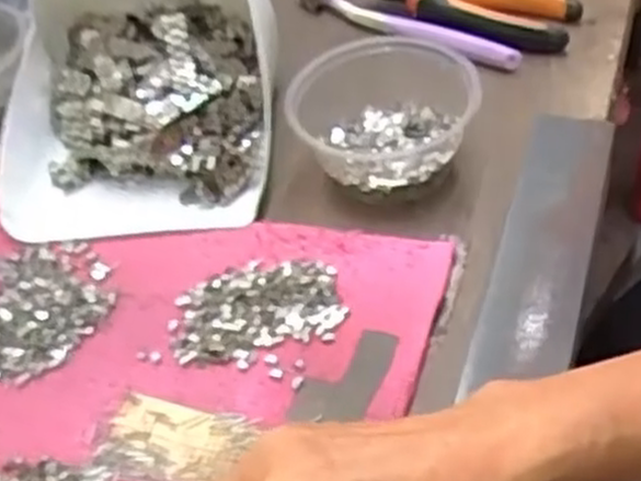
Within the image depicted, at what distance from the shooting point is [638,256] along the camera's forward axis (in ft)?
3.233

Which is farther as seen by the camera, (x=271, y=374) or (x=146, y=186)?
(x=146, y=186)

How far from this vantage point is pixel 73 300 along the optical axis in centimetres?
46.8

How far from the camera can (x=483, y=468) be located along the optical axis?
0.289 metres

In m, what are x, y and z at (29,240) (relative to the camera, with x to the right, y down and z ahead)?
(-0.161, 0.002, 0.512)

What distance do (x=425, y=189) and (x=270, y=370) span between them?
0.145 metres

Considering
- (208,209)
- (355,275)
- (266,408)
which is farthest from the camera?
(208,209)

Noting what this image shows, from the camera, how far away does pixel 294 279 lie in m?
0.453

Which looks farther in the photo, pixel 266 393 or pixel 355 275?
pixel 355 275

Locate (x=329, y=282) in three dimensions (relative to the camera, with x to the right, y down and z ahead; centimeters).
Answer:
(0.5, 2.2, 45.1)

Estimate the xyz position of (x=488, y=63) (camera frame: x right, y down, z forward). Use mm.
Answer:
(111, -116, 575)

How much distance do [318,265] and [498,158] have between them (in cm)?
13.7

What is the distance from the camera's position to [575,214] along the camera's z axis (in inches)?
18.46

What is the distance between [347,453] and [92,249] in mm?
253

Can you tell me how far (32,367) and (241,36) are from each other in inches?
9.68

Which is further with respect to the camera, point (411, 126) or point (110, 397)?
point (411, 126)

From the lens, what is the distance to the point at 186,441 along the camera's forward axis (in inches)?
15.84

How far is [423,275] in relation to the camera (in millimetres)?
448

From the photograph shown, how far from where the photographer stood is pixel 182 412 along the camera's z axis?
0.414 meters

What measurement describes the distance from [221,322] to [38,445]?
0.101m

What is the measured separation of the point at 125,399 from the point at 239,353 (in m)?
0.058

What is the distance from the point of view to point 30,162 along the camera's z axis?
1.785 feet

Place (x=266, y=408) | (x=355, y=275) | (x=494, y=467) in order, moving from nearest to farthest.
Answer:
(x=494, y=467), (x=266, y=408), (x=355, y=275)
